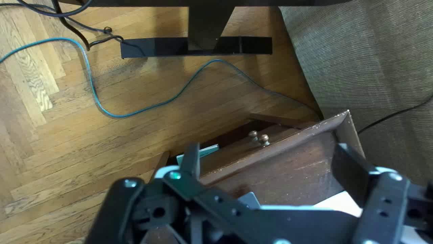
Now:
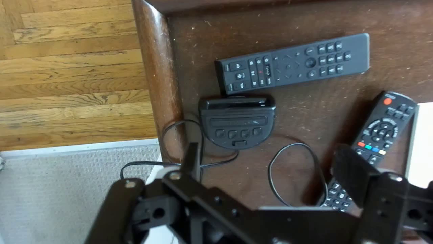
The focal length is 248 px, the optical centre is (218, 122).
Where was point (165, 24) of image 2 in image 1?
hidden
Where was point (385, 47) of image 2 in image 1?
[268, 188]
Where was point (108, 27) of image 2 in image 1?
[86, 177]
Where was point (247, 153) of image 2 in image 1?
out of view
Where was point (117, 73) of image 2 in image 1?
hidden
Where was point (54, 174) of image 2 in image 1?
out of view
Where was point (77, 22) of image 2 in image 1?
[60, 181]
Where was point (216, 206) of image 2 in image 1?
on the gripper
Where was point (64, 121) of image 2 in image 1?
out of view
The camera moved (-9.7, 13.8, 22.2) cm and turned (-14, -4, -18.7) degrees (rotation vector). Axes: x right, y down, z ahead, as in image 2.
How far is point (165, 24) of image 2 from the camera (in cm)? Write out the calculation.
Match in image 1: hidden, so can't triangulate
Depth by eye ≈ 30.2 cm
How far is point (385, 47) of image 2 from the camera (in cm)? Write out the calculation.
Match in image 1: (268, 188)
Lens distortion: small
Corrected for the turn = (268, 188) rotated by (14, 4, 18.7) degrees = (270, 142)
Disparity in x = 270 - 385 = -115 px
Pixels from centre = 270 - 218 = 52 px
Depth = (focal length · move right - pixels from centre · move ahead) / disparity = (248 · (-9.7) - 52 · 22.2) / (-115) = (-2405.6 - 1154.4) / (-115) = -3560 / (-115) = 31.0 cm
